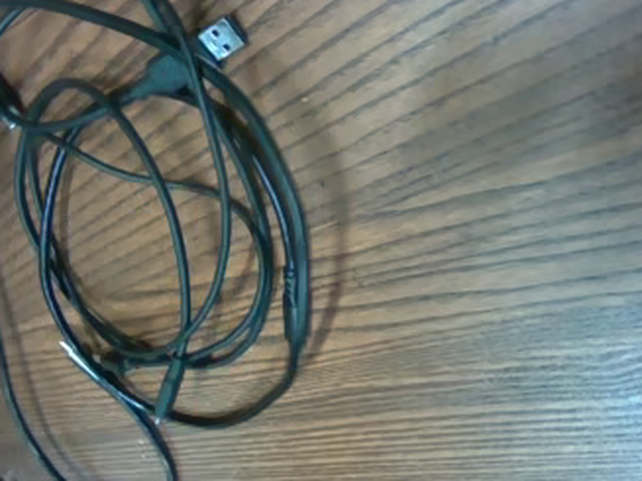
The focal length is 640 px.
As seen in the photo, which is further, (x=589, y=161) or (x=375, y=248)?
(x=375, y=248)

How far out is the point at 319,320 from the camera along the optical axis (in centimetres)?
26.6

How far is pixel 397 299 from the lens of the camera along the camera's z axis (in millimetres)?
245

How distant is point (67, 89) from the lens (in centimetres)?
27.7

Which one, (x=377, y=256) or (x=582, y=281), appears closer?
(x=582, y=281)

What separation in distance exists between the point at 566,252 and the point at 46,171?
0.758 ft

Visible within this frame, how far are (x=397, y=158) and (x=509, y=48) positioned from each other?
0.169ft

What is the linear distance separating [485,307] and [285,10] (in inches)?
4.93

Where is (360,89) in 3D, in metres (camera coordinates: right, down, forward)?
(0.014, -0.051, 0.220)

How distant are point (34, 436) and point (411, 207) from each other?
30.5 cm

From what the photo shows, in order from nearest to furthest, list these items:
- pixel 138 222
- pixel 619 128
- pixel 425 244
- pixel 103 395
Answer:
pixel 619 128, pixel 425 244, pixel 138 222, pixel 103 395

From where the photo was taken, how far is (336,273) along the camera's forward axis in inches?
9.96

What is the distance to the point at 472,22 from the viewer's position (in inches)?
7.73

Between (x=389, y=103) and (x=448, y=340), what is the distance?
0.092 meters

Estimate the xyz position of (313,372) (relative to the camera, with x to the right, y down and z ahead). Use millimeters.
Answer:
(-3, 58, 279)

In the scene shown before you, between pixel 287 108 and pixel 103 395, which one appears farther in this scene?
pixel 103 395

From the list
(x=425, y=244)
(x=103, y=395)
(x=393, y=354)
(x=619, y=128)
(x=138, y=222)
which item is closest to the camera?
(x=619, y=128)

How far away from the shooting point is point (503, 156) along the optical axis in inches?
8.15

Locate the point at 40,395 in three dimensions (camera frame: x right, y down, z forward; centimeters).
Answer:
(-16.6, 9.2, 37.8)

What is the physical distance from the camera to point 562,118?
19.5 cm

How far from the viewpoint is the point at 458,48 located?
0.659 feet

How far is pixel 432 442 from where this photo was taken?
0.264m

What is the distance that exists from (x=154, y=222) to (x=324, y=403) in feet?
0.362
